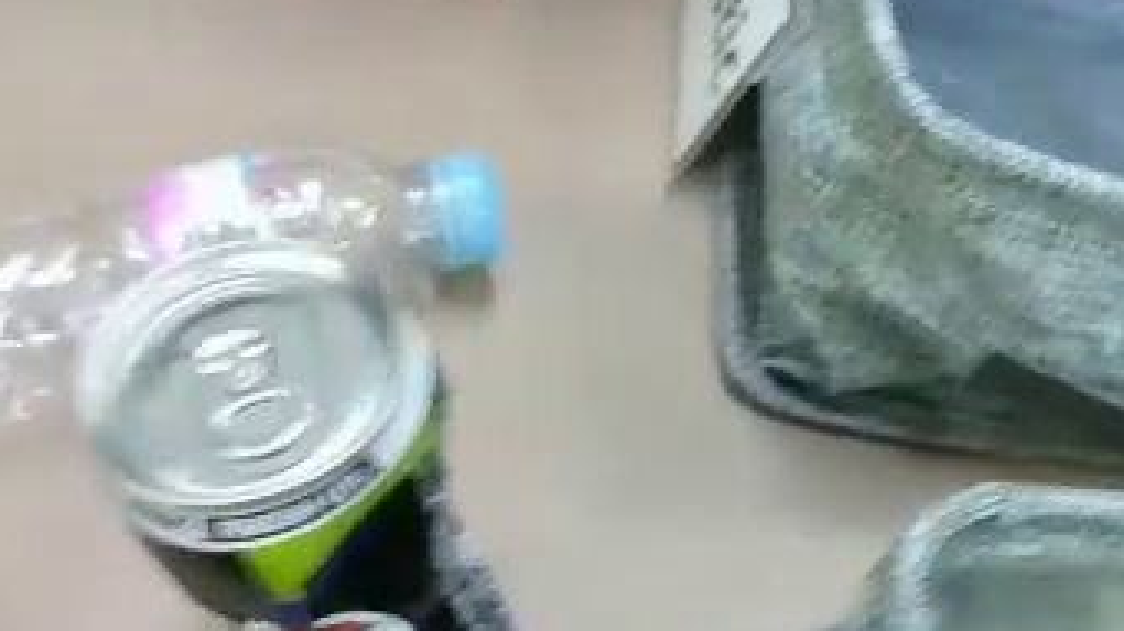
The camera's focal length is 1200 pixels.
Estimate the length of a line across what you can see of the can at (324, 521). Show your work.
True size ≈ 4.6 cm
Endpoints: (182, 588), (440, 468)
Size in the image = √((440 − 182)² + (588 − 468)²) = 285 px
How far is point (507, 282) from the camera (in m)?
0.350
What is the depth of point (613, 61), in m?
0.407
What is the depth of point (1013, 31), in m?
0.439
